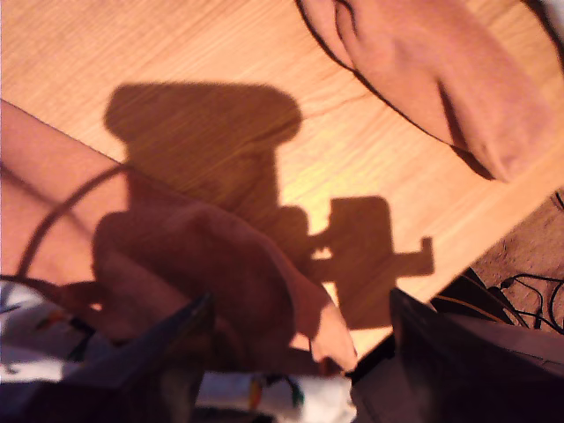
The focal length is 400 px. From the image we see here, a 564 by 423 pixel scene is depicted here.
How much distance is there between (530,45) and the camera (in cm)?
21.7

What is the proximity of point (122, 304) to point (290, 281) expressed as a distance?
0.073m

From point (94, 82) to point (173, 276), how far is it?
100 mm

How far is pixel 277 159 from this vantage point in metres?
0.199

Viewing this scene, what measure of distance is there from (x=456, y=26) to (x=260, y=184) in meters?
0.121

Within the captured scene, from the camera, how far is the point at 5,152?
0.582ft

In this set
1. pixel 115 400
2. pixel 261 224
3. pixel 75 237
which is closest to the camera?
pixel 115 400

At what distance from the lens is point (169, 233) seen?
7.40 inches

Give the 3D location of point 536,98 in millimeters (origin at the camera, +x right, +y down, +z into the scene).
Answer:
(131, -62, 212)

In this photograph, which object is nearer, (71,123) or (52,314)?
(52,314)

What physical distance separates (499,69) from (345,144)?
3.46 inches

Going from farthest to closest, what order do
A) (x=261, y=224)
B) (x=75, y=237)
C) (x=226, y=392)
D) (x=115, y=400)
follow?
1. (x=261, y=224)
2. (x=75, y=237)
3. (x=226, y=392)
4. (x=115, y=400)

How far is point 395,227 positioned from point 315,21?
0.359 feet

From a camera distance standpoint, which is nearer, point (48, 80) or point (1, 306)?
point (1, 306)

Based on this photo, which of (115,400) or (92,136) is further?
(92,136)

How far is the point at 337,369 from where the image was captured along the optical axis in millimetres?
180

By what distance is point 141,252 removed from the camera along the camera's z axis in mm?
181

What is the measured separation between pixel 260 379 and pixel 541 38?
0.750 feet

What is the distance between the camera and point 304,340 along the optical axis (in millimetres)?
173

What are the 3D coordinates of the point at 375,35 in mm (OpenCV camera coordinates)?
(42, -86, 191)

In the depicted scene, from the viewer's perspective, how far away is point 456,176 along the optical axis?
20.9 cm

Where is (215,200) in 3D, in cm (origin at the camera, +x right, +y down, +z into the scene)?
(-3.6, -0.8, 19.5)

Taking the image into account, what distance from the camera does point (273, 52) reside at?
7.92 inches
